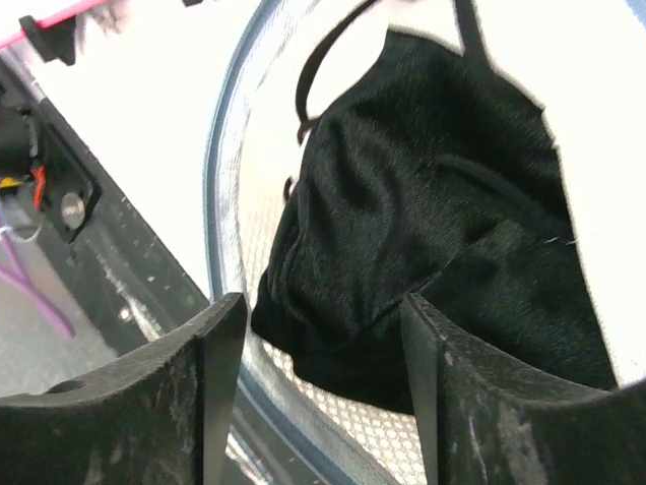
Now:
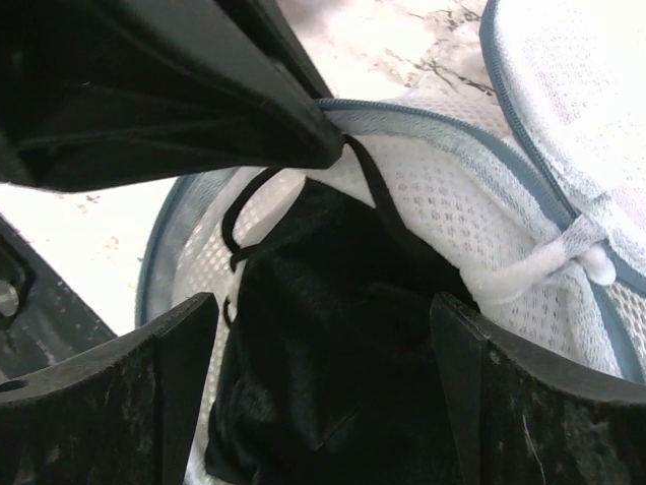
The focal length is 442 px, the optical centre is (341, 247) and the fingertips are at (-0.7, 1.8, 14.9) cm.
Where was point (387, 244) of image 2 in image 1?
[467, 106]
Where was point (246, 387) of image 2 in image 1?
[302, 248]
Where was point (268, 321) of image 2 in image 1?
[330, 188]
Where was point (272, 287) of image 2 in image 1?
[338, 153]
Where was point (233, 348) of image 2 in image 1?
[290, 212]
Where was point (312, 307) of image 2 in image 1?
[377, 180]
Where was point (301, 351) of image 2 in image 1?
[362, 223]
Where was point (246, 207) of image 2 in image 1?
[322, 63]
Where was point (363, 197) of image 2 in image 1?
[450, 43]
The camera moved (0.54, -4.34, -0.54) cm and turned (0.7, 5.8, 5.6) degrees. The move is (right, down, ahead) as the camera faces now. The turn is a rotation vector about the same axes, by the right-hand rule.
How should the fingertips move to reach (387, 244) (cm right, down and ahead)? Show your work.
In image 1: (467, 106)
Lens distortion: small
With the camera's turn undone = (467, 106) rotated by (-0.7, -5.8, -5.6) degrees = (406, 106)
Parallax in y = 106 − 244 = -138 px
Pixels from centre = 106 − 247 = -141 px
Depth = (focal length × move down − pixels from centre × move ahead) / parallax = (442 × (-4.34) − (-141) × (-0.54)) / (-138) = (-1918.28 − 76.14) / (-138) = -1994.42 / (-138) = 14.5 cm
Right of the camera = (x − centre x) × depth / focal length = (387 − 341) × 14.5 / 442 = 1.5 cm
Down from the camera = (y − centre y) × depth / focal length = (244 − 247) × 14.5 / 442 = -0.1 cm
Offset = (right, down, depth) − fingertips = (1.5, -0.1, 14.5) − (-0.7, 1.8, 14.9) = (2.2, -1.9, -0.4) cm
Between the fingers? maybe
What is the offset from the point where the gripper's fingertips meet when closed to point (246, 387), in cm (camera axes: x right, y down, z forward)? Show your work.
In image 1: (302, 248)
Lens distortion: small
With the camera's turn undone = (302, 248) rotated by (-0.7, -5.8, -5.6) degrees = (257, 260)
Parallax in y = 260 − 387 = -127 px
Pixels from centre = 260 − 247 = 13 px
Depth = (focal length × move down − pixels from centre × move ahead) / parallax = (442 × (-4.34) − 13 × (-0.54)) / (-127) = (-1918.28 − (-7.02)) / (-127) = -1911.26 / (-127) = 15.0 cm
Right of the camera = (x − centre x) × depth / focal length = (246 − 341) × 15.0 / 442 = -3.2 cm
Down from the camera = (y − centre y) × depth / focal length = (387 − 247) × 15.0 / 442 = 4.8 cm
Offset = (right, down, depth) − fingertips = (-3.2, 4.8, 15.0) − (-0.7, 1.8, 14.9) = (-2.5, 3.0, 0.1) cm
Between the fingers? no
